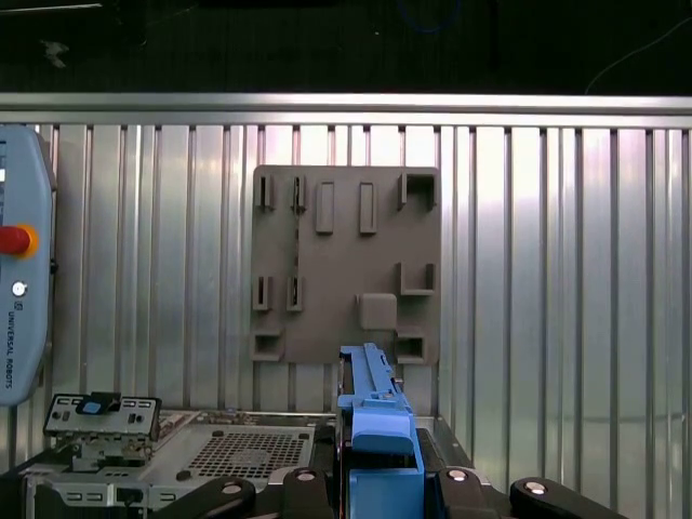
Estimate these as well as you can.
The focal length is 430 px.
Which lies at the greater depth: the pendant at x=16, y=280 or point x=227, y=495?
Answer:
The pendant at x=16, y=280.
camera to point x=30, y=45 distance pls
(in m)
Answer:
Roughly 1.308m.
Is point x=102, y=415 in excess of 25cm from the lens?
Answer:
Yes.
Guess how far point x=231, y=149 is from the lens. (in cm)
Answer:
Roughly 48.1cm.
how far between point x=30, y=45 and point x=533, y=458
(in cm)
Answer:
Roughly 170.2cm.
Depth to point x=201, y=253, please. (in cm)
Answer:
Roughly 47.9cm.
